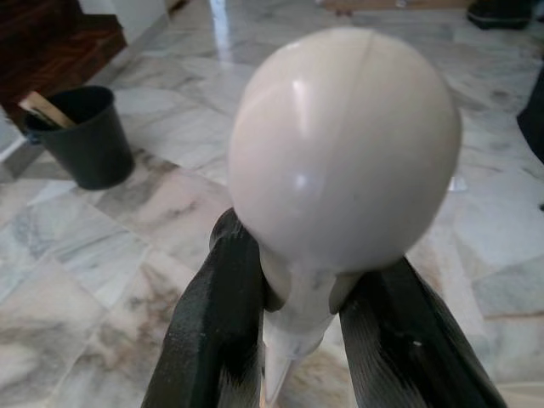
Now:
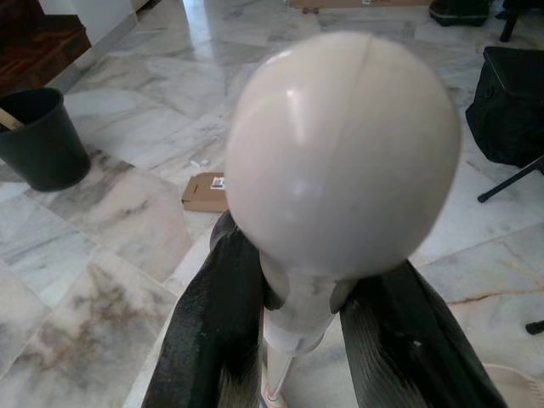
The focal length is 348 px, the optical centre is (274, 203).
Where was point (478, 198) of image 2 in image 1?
[540, 206]
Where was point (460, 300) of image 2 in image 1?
[533, 313]
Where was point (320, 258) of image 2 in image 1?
moved
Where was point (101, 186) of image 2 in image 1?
[147, 186]
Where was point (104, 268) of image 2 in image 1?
[157, 269]
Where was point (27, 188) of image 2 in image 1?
[73, 186]
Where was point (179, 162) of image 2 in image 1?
[225, 163]
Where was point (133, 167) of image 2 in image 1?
[177, 167]
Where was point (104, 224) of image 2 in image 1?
[154, 225]
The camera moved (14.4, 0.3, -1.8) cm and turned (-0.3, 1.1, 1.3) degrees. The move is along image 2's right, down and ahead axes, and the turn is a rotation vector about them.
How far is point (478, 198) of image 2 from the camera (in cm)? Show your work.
Match in image 1: (540, 206)
Lens distortion: small
Without the rotation = (540, 206) rotated by (0.3, -1.1, -1.3) degrees = (530, 198)
Shift in x = 530 − 478 = 52 px
Pixels from centre = 530 − 274 = 256 px
Depth = (focal length × move right − pixels from centre × move ahead) / shift = (348 × 14.4 − 256 × (-1.8)) / 52 = (5011.2 − (-460.8)) / 52 = 5472 / 52 = 105.2 cm
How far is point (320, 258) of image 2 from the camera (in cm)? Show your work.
Match in image 1: it moved, so can't triangulate
Depth by eye ≈ 7.9 cm
